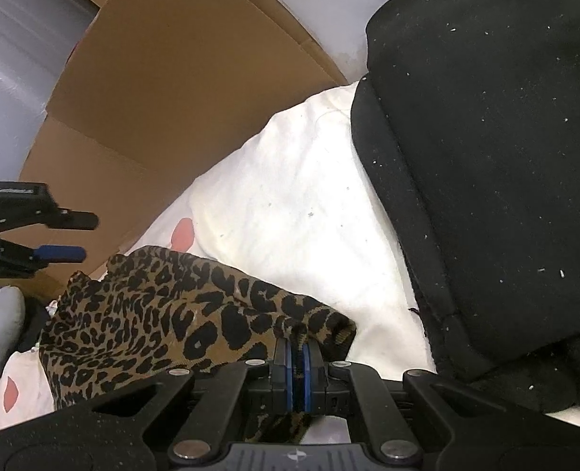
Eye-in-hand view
### How far does the camera sit from the large open cardboard box near (170,59)?
It's 0.274 m away.

### How far away does pixel (27,371) sit from the point where this was shot?
About 0.513 m.

### Camera distance of the folded black garment near (540,155)?
0.103 m, roughly.

### Pixel (395,263) is how far from the camera?
I'd estimate 0.163 m.

### I'd like to know which is nearer the camera: pixel (168,14) or pixel (493,118).
Pixel (493,118).

### How far into the scene is pixel (273,243), counting from the camera?
The depth is 0.232 m.

### Depth reading at pixel (183,41)?
Close to 0.260 m.

### What distance separates pixel (493,118) from the large open cardboard box near (170,59)?
0.265 m or so.

